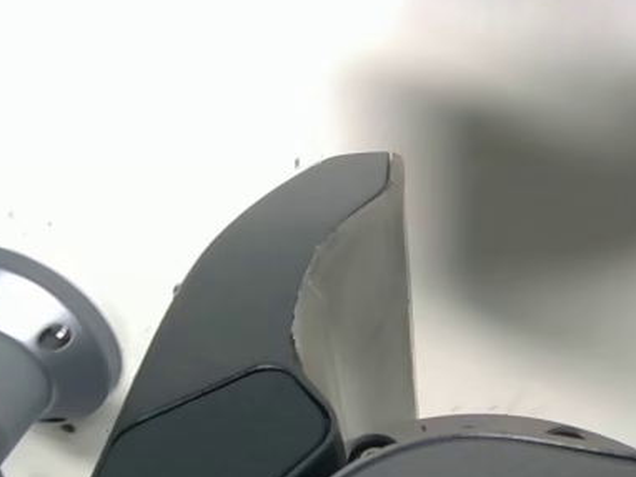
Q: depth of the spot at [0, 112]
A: 0.260 m
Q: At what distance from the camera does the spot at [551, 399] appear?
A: 0.276 m
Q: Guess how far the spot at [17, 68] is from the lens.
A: 0.246 m
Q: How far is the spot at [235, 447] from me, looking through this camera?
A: 0.068 m
